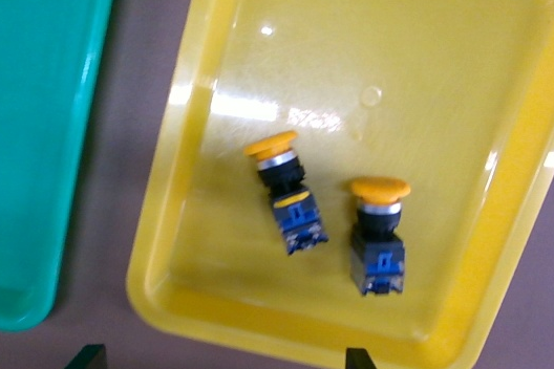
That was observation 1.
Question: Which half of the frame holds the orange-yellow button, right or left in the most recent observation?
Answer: right

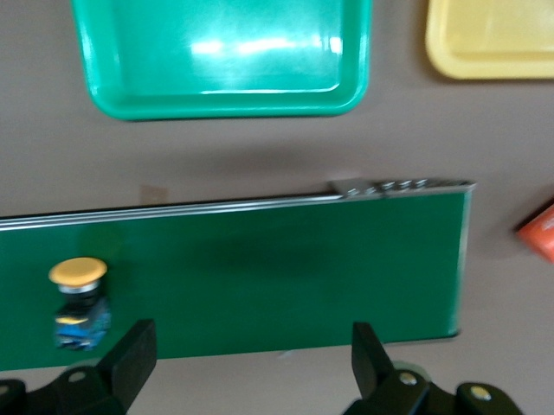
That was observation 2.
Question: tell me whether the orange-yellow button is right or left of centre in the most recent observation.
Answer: left

